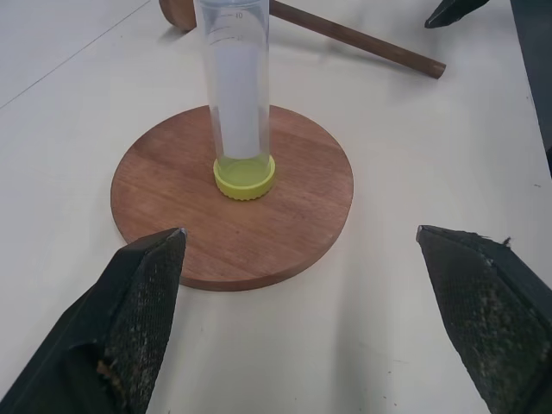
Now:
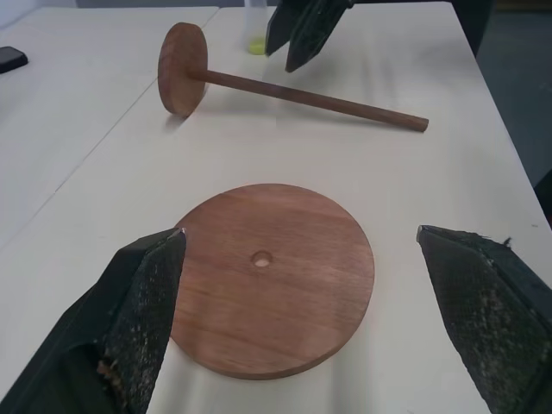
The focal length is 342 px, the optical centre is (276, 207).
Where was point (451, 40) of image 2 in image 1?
out of view
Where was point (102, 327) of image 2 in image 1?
on the gripper
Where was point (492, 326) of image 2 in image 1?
on the gripper
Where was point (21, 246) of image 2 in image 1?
[14, 122]
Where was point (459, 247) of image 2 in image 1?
on the gripper
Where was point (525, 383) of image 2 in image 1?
on the gripper
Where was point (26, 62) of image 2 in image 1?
out of view
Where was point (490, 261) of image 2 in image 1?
on the gripper
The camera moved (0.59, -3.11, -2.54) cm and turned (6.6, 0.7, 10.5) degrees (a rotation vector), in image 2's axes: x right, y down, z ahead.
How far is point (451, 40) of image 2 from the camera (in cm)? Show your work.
Match in image 1: out of view, so can't triangulate
Estimated depth ≈ 46.6 cm
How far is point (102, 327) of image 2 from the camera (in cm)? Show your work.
Match in image 1: it moves with the camera, so can't triangulate
Estimated depth ≈ 5.7 cm
